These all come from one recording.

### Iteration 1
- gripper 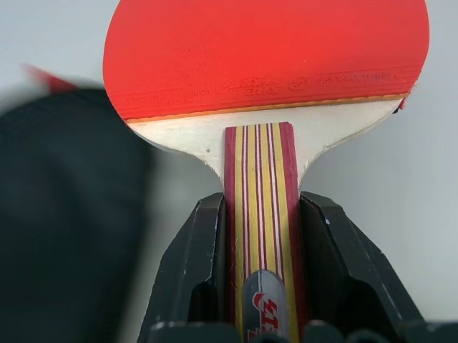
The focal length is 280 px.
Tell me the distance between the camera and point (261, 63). 11.5 centimeters.

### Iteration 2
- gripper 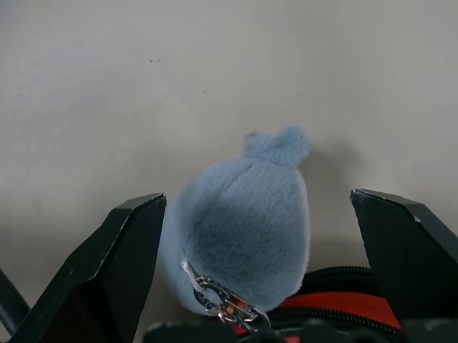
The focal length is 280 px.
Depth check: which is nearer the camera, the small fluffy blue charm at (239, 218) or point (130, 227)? Point (130, 227).
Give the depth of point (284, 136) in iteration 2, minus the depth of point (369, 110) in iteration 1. 2.4 centimeters.
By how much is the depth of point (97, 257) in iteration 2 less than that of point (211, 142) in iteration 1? 4.6 centimeters.

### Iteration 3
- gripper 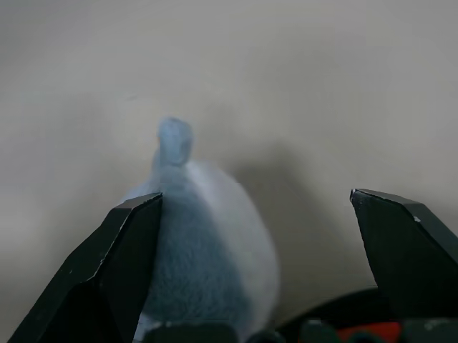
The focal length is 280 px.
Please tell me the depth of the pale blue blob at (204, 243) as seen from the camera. 8.9 centimeters.
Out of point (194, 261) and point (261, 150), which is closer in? Point (194, 261).

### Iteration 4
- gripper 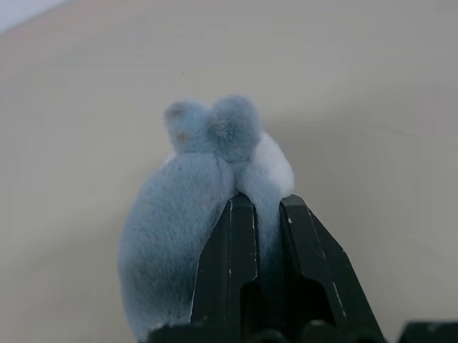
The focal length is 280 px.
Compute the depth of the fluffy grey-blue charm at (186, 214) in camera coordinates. 8.3 centimeters.
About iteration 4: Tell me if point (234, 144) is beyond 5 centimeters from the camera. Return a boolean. True
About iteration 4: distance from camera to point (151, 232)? 8.2 centimeters.
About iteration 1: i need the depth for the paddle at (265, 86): 11.3 centimeters.
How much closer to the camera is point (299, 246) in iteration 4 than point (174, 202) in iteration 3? 2.6 centimeters.
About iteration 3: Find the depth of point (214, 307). 8.5 centimeters.
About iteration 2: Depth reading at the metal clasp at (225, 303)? 9.8 centimeters.
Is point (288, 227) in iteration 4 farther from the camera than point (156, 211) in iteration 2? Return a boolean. False
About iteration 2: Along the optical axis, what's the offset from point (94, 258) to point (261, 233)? 3.5 centimeters.
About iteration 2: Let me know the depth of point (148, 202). 9.0 centimeters.
